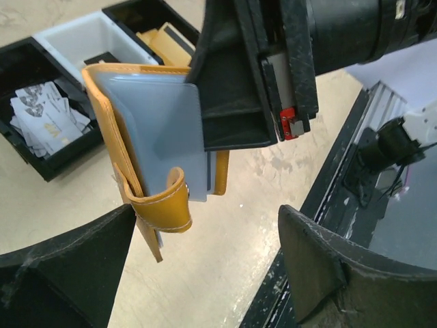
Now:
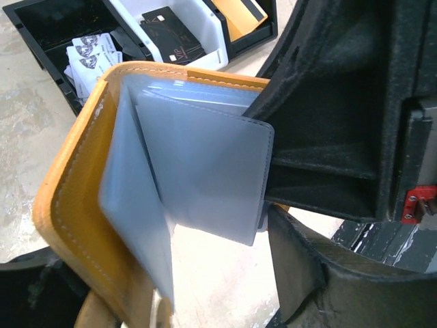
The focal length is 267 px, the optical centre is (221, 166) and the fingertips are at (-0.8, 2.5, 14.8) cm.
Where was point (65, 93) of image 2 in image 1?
[14, 144]
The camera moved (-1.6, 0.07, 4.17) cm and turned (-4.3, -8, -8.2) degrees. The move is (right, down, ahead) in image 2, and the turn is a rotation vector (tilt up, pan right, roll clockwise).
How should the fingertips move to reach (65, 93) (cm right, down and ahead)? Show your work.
Match in image 1: (14, 144)
Lens distortion: small
Without the rotation = (14, 144) rotated by (4.3, 8, 8.2) degrees = (72, 102)
Disparity in y = 102 - 93 = 9 px, too small to triangulate
Estimated depth ≈ 30.8 cm
Right of the camera ≈ -18.4 cm
Down from the camera ≈ -8.5 cm
Offset = (right, down, depth) - fingertips = (-18.4, -8.5, 30.8) - (-0.8, 2.5, 14.8) = (-17.6, -11.0, 16.0) cm
If I closed now, would that point be between the fingertips? no
